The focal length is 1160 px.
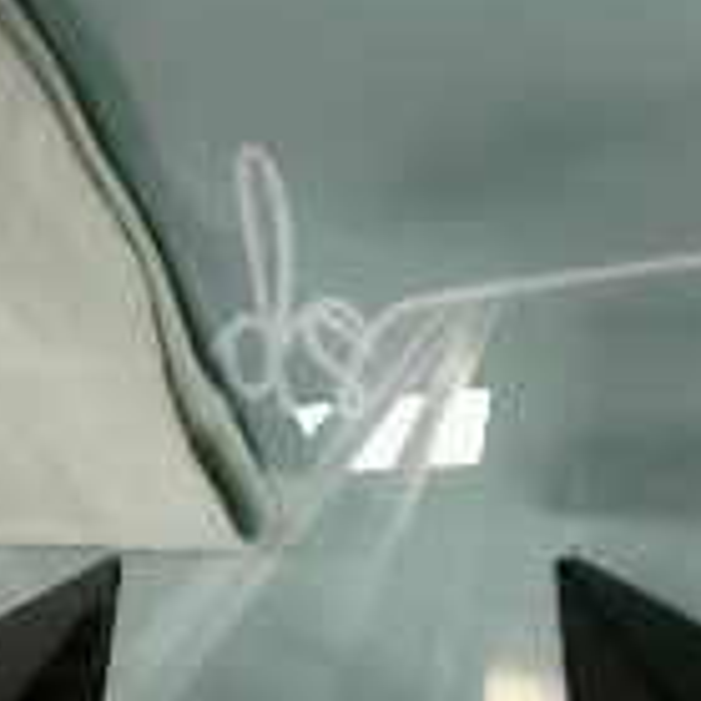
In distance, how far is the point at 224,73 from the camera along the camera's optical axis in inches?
6.67

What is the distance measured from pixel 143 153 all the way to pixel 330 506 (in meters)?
0.07

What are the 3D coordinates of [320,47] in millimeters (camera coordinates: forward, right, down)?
(159, -4, -42)

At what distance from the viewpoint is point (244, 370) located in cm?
20.6

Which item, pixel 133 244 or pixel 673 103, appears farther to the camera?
pixel 133 244

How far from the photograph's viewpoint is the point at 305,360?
0.20 m

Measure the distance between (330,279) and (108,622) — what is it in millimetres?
66

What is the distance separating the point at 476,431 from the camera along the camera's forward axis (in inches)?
7.46

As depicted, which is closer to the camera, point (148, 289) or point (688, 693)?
point (688, 693)

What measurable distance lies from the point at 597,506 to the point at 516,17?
0.08m

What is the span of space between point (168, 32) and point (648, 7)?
2.76 inches

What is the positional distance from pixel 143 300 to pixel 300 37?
0.06 m

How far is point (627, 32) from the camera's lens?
0.457ft

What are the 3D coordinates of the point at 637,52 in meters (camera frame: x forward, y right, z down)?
(0.140, 0.034, -0.036)

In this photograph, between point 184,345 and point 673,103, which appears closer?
point 673,103

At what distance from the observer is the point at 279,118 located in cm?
17.0

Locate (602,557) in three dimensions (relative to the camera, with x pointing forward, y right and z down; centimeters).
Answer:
(19.4, 4.2, 3.5)

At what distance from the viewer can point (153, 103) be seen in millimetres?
179

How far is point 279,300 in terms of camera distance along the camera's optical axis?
19.2 cm

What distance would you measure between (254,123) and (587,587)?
0.287ft

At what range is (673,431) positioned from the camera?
0.17m
